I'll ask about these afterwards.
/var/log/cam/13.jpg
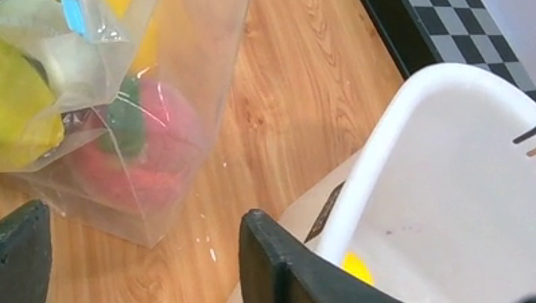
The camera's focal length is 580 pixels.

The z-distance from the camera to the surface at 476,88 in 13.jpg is 13.9 in.
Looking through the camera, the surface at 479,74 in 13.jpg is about 14.0 in away.
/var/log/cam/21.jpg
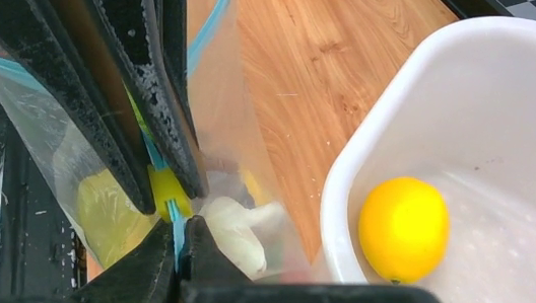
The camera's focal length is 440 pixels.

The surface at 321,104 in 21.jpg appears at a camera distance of 18.6 in.
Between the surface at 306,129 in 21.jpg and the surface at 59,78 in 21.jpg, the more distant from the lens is the surface at 306,129 in 21.jpg.
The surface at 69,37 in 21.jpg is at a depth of 3.2 in.
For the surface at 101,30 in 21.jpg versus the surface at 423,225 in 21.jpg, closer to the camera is the surface at 101,30 in 21.jpg.
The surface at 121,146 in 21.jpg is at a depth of 3.8 in.
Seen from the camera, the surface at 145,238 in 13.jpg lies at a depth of 13.2 in.
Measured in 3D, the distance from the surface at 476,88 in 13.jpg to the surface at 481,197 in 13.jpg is 3.5 in.
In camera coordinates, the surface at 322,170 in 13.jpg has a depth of 18.4 in.
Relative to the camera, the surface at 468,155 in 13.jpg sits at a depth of 15.3 in.
